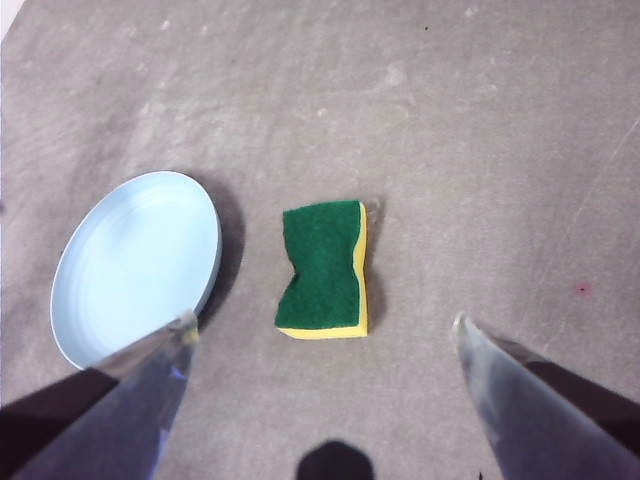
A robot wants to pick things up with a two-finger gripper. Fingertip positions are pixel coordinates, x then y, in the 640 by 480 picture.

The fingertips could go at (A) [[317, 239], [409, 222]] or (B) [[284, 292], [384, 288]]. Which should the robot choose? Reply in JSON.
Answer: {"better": "B", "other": "finger_hits_object"}

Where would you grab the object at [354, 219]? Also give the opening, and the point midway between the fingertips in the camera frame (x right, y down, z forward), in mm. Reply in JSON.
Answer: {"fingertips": [[288, 277], [378, 268]], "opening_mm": 77, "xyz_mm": [3, 27, 357]}

